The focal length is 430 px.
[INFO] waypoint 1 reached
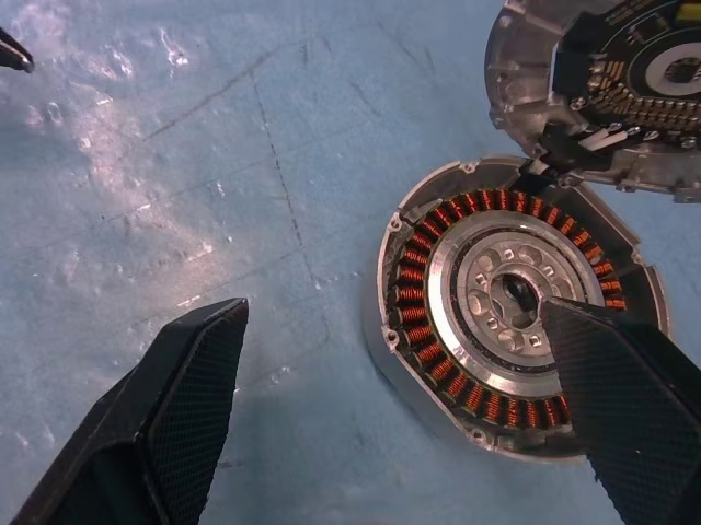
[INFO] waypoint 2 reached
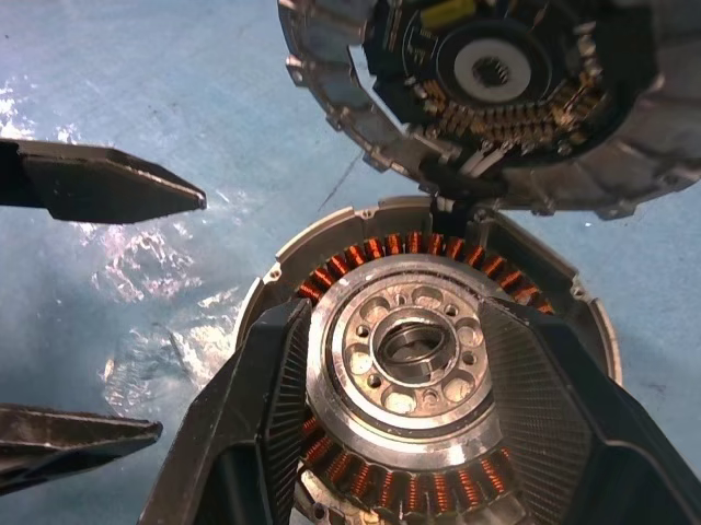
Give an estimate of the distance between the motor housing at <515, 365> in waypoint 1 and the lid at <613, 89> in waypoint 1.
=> 8.3 centimetres
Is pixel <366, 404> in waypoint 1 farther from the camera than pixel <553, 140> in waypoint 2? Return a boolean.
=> True
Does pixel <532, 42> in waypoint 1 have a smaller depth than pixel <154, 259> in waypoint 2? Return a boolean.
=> True
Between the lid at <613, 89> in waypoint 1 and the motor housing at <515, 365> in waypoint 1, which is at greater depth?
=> The motor housing
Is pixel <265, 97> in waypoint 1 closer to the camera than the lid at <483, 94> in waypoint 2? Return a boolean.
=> False
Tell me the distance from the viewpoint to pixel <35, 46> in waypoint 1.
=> 16.7 centimetres
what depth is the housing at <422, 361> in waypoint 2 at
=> 11.8 centimetres
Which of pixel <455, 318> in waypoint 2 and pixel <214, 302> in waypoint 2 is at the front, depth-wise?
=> Pixel <455, 318> in waypoint 2
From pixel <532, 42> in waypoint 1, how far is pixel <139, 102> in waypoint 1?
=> 14.4 centimetres
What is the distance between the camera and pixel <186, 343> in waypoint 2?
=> 15.6 centimetres
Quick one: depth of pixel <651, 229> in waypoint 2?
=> 16.4 centimetres
